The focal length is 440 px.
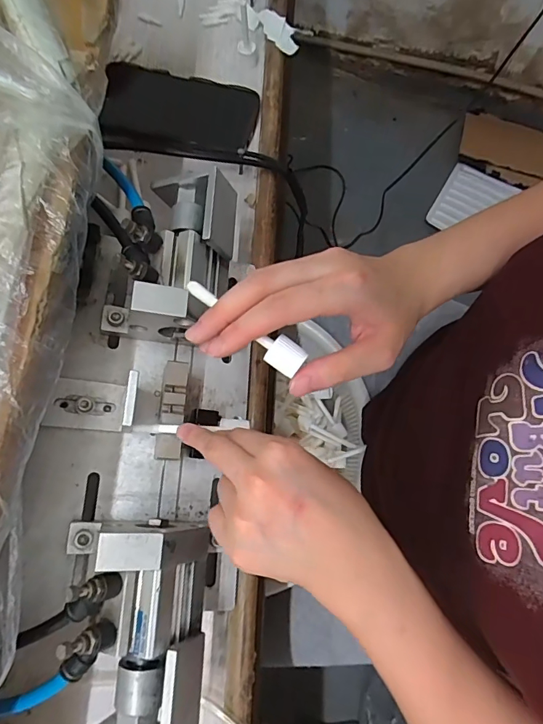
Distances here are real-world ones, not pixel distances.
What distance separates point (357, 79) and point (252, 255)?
1.37m

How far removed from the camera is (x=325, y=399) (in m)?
0.59

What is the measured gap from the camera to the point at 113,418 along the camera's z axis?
1.066ft

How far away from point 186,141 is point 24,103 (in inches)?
8.59

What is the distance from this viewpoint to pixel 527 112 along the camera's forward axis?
52.29 inches

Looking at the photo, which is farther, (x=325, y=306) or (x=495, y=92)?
(x=495, y=92)

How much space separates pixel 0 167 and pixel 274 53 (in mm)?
350

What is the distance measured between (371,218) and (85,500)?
1378mm

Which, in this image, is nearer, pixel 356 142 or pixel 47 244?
pixel 47 244

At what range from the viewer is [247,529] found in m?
0.23

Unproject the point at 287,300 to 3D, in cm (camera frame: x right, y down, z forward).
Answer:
(0.8, -3.2, 23.0)

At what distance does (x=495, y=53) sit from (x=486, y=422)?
1.42 m

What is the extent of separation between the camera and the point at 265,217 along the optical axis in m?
0.42

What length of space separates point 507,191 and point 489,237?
4.123 feet

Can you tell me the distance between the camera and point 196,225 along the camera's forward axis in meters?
0.34

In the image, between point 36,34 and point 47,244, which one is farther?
point 36,34

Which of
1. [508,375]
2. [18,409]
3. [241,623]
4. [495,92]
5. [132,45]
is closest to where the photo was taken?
[18,409]

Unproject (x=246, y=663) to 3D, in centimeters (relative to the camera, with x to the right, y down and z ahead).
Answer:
(-1.9, 22.5, 32.8)

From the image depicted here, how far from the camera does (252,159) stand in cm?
41.7

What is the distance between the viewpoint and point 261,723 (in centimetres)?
92.2

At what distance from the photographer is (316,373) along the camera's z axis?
246 mm

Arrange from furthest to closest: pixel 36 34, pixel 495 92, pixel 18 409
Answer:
pixel 495 92 > pixel 36 34 > pixel 18 409

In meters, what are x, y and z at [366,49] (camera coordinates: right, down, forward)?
(0.303, -0.995, 1.403)
